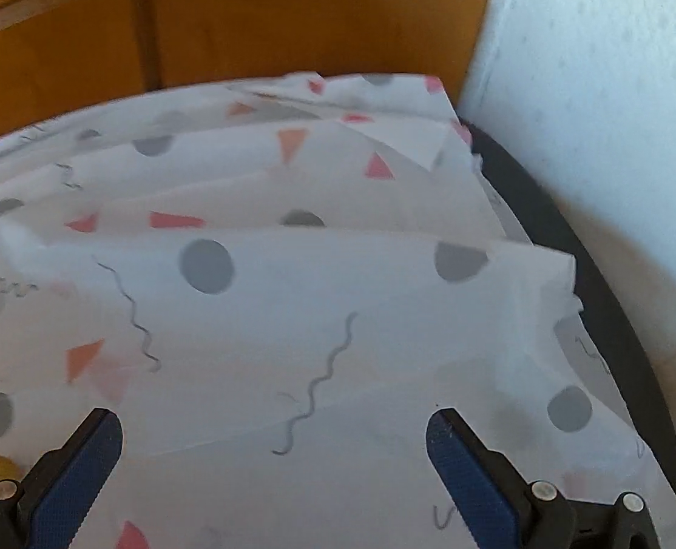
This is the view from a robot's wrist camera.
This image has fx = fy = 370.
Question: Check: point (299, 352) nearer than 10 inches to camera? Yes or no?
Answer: Yes

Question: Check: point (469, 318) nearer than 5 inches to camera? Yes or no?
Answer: No

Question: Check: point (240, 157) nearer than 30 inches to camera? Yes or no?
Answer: Yes

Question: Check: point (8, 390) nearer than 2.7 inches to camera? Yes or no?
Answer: No

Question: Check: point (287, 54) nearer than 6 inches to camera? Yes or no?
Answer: No

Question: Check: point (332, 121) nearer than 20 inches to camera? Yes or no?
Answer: Yes

